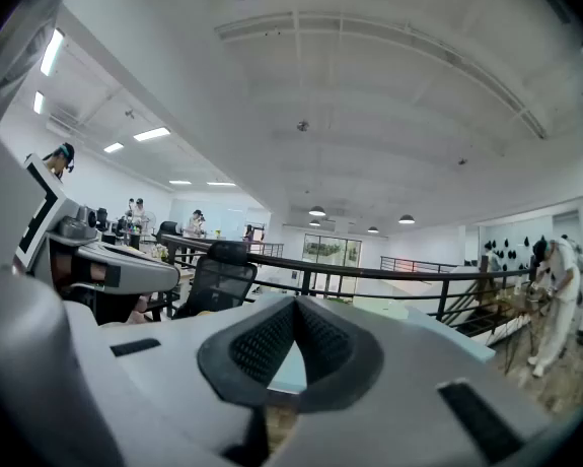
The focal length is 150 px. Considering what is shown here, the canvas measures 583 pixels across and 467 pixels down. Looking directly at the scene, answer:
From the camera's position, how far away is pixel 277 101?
216.3cm

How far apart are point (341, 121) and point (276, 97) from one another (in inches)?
50.02

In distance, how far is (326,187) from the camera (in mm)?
4916

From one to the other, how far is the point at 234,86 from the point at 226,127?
624mm

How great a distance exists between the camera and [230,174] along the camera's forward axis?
2.513m

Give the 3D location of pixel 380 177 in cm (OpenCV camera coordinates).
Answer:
(252.1, -156.8, 376.1)

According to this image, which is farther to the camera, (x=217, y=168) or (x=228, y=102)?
(x=217, y=168)

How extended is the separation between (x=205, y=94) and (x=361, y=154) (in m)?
3.287

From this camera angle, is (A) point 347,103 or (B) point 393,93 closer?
(B) point 393,93

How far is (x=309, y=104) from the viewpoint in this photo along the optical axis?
2.139 meters

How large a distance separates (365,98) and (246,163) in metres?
2.468

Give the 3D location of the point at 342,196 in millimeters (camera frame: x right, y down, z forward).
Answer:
(1849, -1340, 5291)

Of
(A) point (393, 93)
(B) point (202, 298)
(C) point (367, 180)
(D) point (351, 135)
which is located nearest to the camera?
(B) point (202, 298)

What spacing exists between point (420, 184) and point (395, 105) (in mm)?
2813

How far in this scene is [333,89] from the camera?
69.51 inches

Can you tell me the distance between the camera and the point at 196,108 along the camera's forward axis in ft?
4.216

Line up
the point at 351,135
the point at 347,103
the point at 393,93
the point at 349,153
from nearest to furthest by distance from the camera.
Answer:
the point at 393,93
the point at 347,103
the point at 351,135
the point at 349,153

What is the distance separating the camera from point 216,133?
5.939ft

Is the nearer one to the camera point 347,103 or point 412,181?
point 347,103

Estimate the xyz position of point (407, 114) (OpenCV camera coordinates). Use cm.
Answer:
(196.1, -199.6, 175.6)

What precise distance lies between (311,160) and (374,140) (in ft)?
5.476

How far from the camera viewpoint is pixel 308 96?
1.993 metres

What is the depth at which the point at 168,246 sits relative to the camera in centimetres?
129.1
